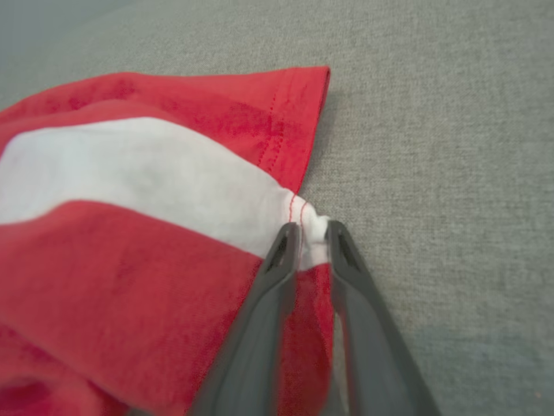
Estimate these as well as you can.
From the lens, the spot at pixel (525, 260) is about 7.0 cm away.
The camera depth at the spot at pixel (540, 396) is 5.9 cm.
The spot at pixel (432, 175) appears at a camera distance of 8.7 cm.
From the viewpoint of this photo, the spot at pixel (363, 47) is 12.0 cm away.
Looking through the camera, the spot at pixel (549, 137) is about 7.8 cm away.
The spot at pixel (301, 144) appears at a camera distance of 10.6 cm.
The camera sees the spot at pixel (372, 170) at a depth of 9.6 cm.
